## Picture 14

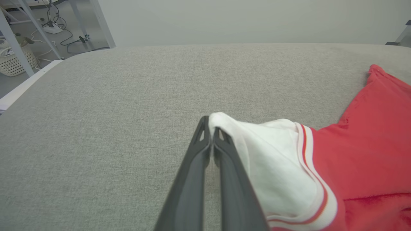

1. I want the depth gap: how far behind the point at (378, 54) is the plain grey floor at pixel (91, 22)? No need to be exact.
The plain grey floor at pixel (91, 22) is 123 centimeters farther back.
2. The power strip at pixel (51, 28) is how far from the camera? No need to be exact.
The power strip at pixel (51, 28) sits about 145 centimeters away.
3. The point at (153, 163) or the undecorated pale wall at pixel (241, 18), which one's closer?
The point at (153, 163) is in front.
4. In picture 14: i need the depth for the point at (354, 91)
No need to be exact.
About 26 centimeters from the camera.
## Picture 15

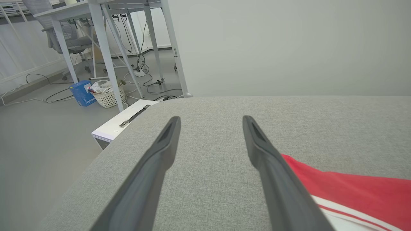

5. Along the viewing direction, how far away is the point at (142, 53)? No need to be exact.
Somewhere near 277 centimeters.
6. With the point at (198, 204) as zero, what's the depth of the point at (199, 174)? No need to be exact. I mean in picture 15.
4 centimeters farther.
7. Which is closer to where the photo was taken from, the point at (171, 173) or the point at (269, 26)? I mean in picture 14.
That's the point at (171, 173).
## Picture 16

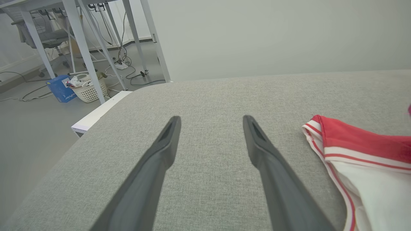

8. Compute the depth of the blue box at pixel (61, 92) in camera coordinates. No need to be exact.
Around 133 centimeters.
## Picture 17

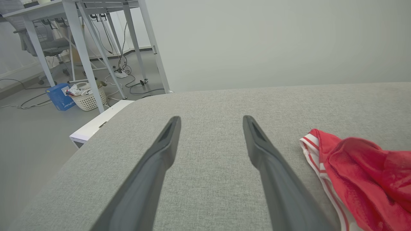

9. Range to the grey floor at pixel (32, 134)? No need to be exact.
I'd estimate 119 centimeters.
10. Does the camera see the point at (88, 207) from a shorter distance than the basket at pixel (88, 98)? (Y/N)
Y
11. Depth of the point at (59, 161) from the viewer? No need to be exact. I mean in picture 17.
Somewhere near 88 centimeters.
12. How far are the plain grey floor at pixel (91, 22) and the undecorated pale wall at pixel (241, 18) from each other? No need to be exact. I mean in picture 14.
I'd say 179 centimeters.
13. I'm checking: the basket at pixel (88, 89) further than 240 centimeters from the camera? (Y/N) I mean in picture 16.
N
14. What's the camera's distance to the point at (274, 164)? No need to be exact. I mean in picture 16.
About 7 centimeters.
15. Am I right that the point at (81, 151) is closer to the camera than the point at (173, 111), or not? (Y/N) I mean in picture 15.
N
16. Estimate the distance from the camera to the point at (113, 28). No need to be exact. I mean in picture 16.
The point at (113, 28) sits about 217 centimeters away.
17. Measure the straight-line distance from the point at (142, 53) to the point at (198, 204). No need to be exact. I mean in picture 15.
Around 301 centimeters.
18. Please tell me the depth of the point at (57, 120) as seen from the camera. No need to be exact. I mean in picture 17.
About 130 centimeters.
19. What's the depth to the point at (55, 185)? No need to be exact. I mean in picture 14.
16 centimeters.
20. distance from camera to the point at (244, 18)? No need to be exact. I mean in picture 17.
Approximately 53 centimeters.
